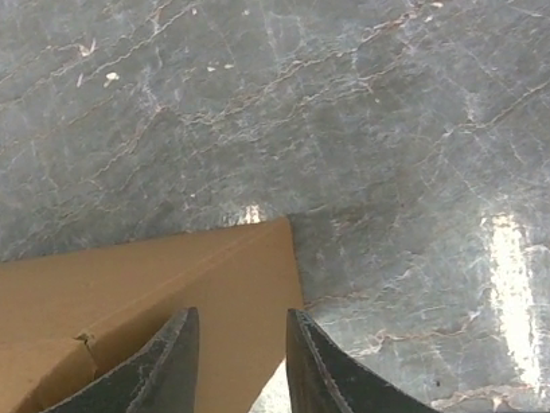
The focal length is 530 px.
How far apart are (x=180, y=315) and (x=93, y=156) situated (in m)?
0.215

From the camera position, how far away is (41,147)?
0.332m

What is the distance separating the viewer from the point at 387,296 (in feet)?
0.899

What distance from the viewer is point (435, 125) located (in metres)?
0.263

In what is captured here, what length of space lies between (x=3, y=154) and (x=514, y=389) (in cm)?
33.4

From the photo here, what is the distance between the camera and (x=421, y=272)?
0.880ft

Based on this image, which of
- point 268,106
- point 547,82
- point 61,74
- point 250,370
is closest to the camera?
point 250,370

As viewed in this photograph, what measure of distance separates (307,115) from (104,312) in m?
0.168

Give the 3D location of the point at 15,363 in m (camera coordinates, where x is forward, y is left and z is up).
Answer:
(0.122, 0.063, -0.038)

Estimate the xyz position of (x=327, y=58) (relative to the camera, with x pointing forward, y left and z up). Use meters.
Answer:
(0.276, -0.026, 0.075)

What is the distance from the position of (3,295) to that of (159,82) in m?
0.149

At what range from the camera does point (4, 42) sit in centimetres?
33.5

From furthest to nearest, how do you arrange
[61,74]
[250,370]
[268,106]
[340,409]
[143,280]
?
1. [61,74]
2. [268,106]
3. [250,370]
4. [143,280]
5. [340,409]

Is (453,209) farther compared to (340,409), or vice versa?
(453,209)

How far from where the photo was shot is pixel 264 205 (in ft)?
0.953

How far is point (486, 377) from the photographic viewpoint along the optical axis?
0.859 feet

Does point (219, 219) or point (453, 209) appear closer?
point (453, 209)

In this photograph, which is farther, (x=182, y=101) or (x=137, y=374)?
(x=182, y=101)

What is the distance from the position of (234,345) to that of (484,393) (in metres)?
0.140

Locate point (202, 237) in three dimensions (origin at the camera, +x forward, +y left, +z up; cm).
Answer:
(27.0, 3.8, -1.6)

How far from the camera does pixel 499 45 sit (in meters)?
0.253

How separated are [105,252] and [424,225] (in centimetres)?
17.3

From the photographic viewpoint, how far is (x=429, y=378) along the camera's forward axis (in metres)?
0.270
